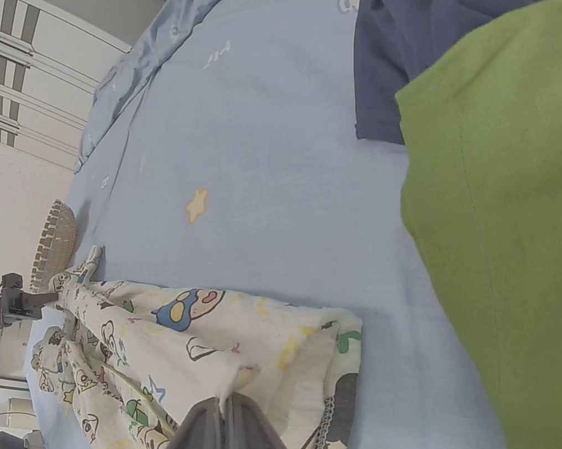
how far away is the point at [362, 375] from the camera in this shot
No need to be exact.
11 centimeters
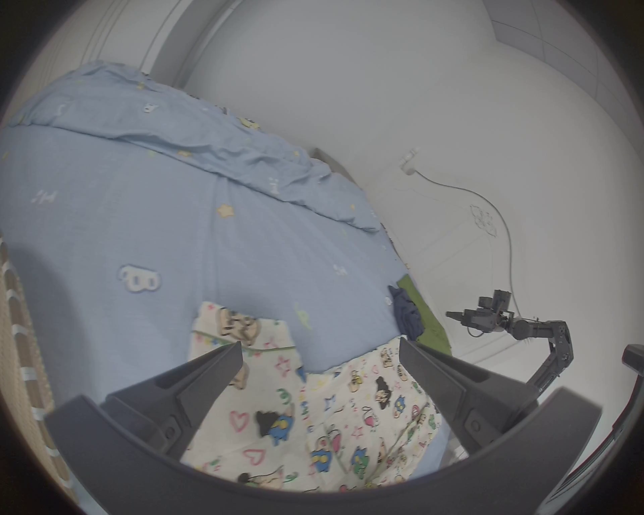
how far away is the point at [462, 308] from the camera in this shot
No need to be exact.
80 centimeters
